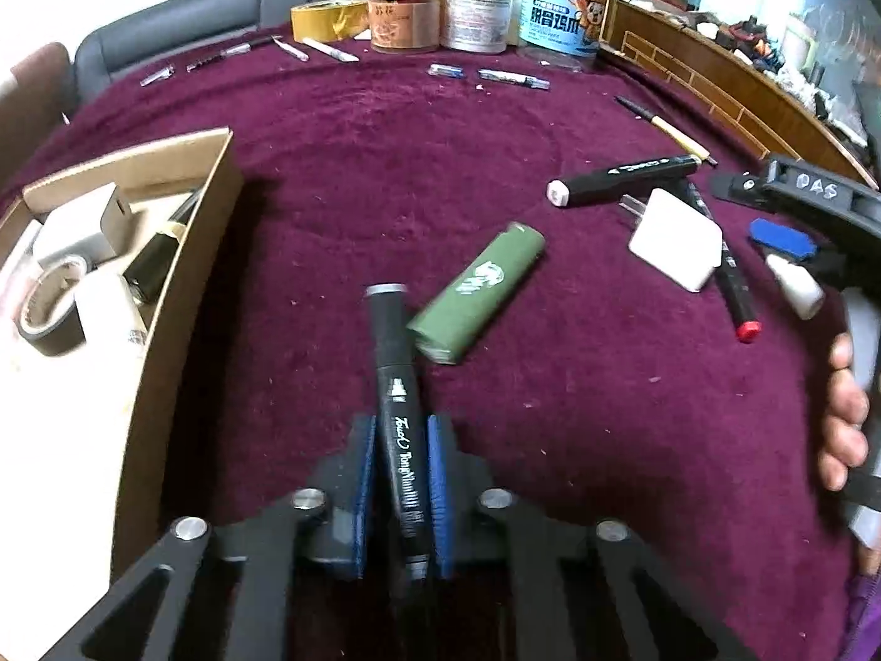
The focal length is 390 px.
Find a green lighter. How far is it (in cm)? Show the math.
Position in the image: (476, 298)
Edge pixels: (460, 274), (500, 310)
Span in the image = √((500 − 460)² + (310 − 274)²) = 54 px
Real span ≈ 2.1 cm
Depth = focal length × real span / span in the image = 390 × 2.1 / 54 = 15.2 cm
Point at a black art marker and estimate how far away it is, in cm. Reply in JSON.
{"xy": [392, 368], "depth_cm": 12.4}
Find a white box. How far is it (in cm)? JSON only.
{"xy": [83, 223], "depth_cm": 15.1}
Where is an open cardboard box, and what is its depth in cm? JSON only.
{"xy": [196, 255], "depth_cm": 14.1}
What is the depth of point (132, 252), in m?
0.173
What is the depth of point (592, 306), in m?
0.156
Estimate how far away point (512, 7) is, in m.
0.307
